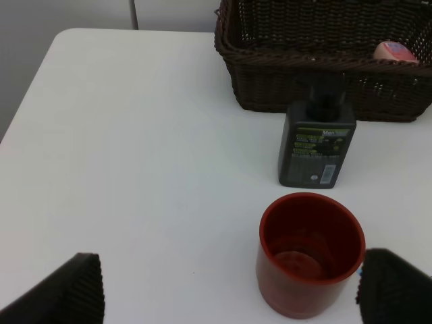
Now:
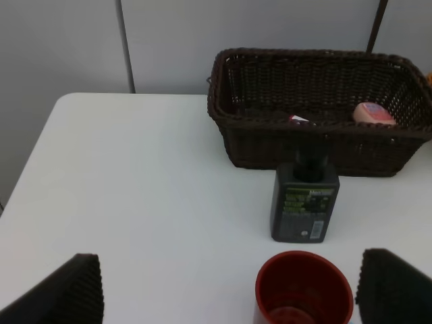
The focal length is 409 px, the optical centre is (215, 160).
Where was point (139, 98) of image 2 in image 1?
[143, 35]
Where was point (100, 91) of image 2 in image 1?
[102, 27]
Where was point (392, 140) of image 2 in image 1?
[415, 80]
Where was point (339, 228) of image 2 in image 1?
[352, 174]
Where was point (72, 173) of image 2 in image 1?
[71, 111]
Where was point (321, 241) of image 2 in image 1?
[332, 186]
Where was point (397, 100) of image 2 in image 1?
[422, 39]
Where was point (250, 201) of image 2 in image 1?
[257, 145]
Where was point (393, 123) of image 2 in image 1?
[417, 62]
